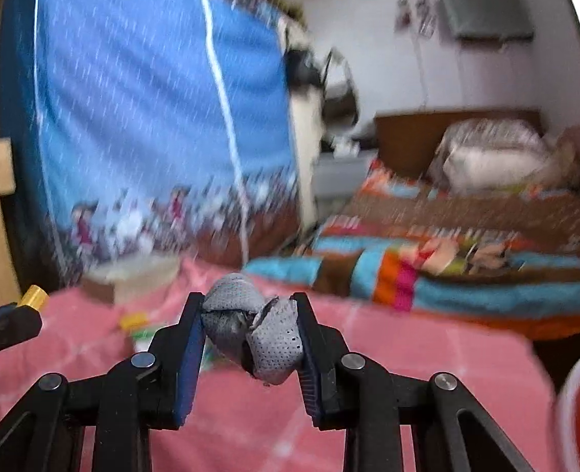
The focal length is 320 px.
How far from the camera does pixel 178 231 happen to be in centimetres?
101.5

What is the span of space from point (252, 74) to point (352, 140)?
3.789ft

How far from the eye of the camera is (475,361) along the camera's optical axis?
8.41 inches

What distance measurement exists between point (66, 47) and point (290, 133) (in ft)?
4.613

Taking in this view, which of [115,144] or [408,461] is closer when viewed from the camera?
[408,461]

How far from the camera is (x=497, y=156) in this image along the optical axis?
1.540 m

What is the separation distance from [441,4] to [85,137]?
2.669 metres

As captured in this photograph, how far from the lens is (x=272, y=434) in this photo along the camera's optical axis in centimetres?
16.1

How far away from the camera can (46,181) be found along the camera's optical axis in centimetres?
62.4

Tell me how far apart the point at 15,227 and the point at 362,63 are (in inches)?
101.62

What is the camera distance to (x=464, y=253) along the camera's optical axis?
717 millimetres

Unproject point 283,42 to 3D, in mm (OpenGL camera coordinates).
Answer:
(-5, 1254, -1776)

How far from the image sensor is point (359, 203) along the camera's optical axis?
148.2 centimetres

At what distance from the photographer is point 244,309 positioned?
107 millimetres

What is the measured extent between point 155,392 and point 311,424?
13.7 cm

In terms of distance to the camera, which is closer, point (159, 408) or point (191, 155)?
point (159, 408)

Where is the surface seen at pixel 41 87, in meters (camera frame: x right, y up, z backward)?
(-0.635, 0.387, -0.559)

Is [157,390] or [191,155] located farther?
[191,155]

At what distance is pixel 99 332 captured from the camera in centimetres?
27.5

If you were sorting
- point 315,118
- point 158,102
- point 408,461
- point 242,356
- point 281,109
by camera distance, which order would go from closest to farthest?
point 242,356 → point 408,461 → point 158,102 → point 281,109 → point 315,118

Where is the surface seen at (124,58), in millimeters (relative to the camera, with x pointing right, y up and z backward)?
(-500, 558, -767)

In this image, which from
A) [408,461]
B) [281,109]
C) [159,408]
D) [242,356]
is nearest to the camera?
[159,408]

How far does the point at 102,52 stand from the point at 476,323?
1149 millimetres
